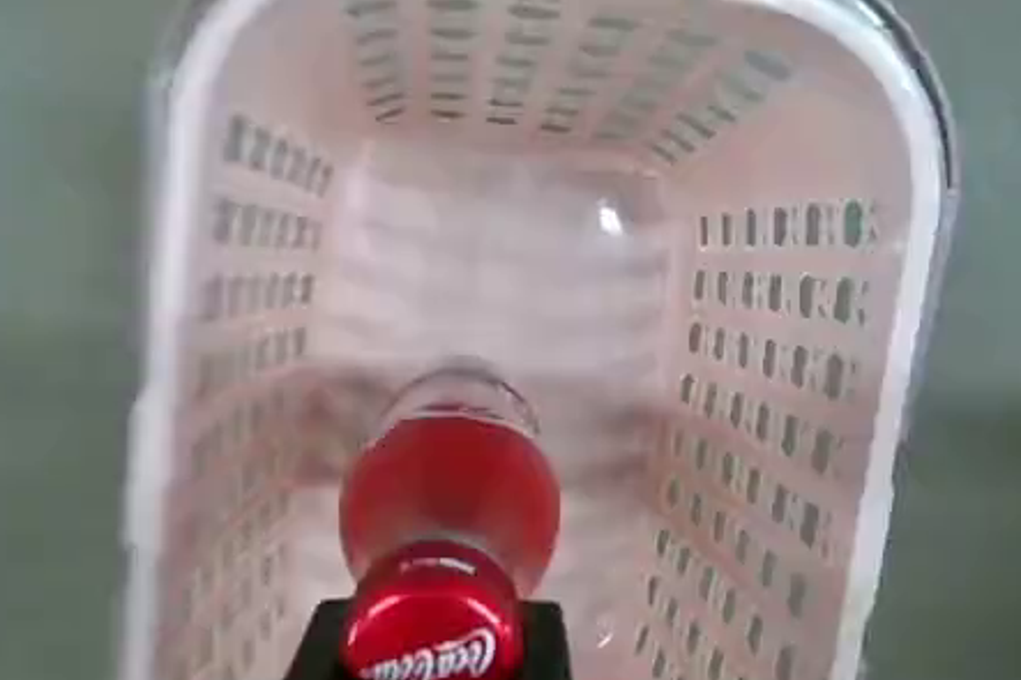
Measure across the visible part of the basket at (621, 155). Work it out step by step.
True span ~ 19.7 cm
Opposite edges: (146, 301), (921, 348)
Span in pixels = sqrt((921 - 146)**2 + (348 - 301)**2) = 776 px
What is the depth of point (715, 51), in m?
0.248
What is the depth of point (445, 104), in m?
0.340
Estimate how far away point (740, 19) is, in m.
0.223
